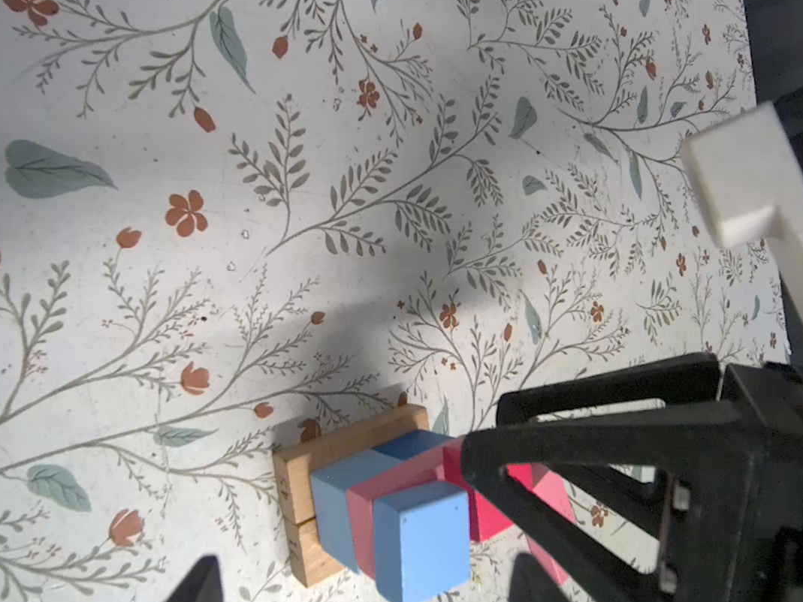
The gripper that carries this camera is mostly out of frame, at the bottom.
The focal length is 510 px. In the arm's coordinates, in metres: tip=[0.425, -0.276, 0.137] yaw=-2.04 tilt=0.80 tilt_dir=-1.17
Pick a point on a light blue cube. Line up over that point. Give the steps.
Light blue cube: pixel (421, 518)
Spot straight below the gripper: (186, 471)
Error right in the image ≈ 0.053 m
Error up in the image ≈ -0.008 m
Image right, in the arm's axes = (cos(yaw), sin(yaw)) = (cos(-2.04), sin(-2.04)) = (-0.452, -0.892)
Image up, in the arm's axes = (-sin(yaw), cos(yaw)) = (0.892, -0.452)
Move = error right * image right + error up * image up = 0.053 * (-0.452, -0.892) + (-0.008) * (0.892, -0.452) = (-0.031, -0.044) m
Goal = tip + move = (0.425, -0.276) + (-0.031, -0.044) = (0.394, -0.320) m
Distance to move = sqrt((-0.031)^2 + (-0.044)^2) = 0.054 m
Lined up to begin with (within 0.02 m)? 0.054 >= 0.02, so no
